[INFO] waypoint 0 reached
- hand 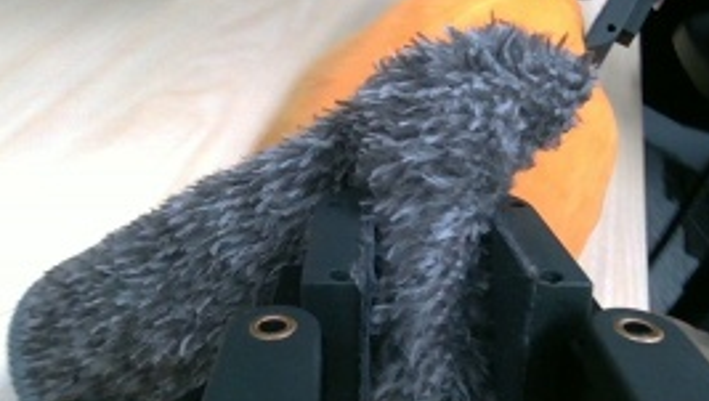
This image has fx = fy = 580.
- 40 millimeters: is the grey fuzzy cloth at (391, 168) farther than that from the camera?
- Yes.
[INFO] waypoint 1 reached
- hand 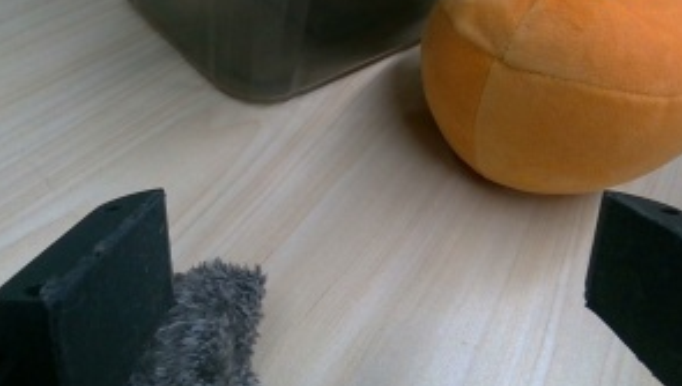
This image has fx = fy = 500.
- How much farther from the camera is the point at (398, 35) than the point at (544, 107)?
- 96 millimeters.
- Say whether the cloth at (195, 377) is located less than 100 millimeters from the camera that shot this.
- No.
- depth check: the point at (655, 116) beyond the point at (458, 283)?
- No.
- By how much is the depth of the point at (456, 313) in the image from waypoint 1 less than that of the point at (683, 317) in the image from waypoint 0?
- 350 millimeters.
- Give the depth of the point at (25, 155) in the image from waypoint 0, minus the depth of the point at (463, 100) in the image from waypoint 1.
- 39 millimeters.
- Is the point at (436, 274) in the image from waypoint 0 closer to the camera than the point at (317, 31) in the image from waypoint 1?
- Yes.
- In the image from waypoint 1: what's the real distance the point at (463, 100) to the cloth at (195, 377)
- 137 millimeters.
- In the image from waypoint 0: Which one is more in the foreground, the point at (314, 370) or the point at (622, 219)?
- The point at (314, 370).
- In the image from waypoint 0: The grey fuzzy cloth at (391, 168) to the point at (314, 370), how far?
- 42 millimeters.
